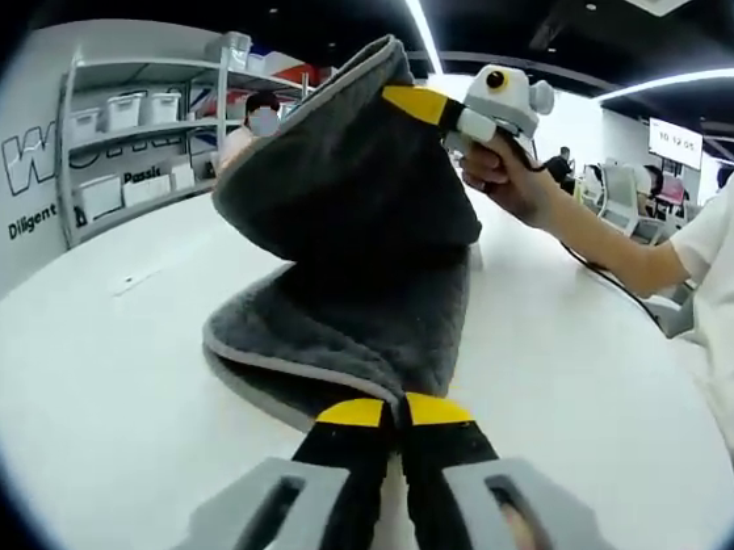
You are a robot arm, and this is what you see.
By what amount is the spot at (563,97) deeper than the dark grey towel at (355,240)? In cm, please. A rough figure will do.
374 cm

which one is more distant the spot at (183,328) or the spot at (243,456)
the spot at (183,328)

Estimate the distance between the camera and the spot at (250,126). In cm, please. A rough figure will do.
139 cm

